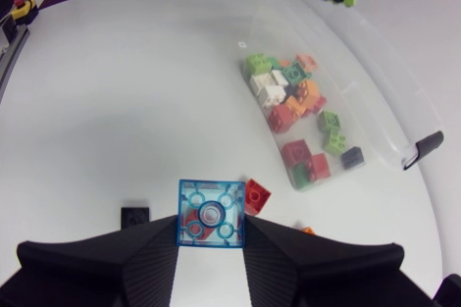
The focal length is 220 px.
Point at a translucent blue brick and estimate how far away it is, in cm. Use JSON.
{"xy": [210, 221], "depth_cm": 9.5}
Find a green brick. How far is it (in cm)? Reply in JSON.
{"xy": [334, 138], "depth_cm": 19.1}
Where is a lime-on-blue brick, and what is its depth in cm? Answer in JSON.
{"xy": [258, 66], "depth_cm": 30.5}
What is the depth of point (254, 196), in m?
0.264
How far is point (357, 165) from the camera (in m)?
0.170
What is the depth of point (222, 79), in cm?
35.4
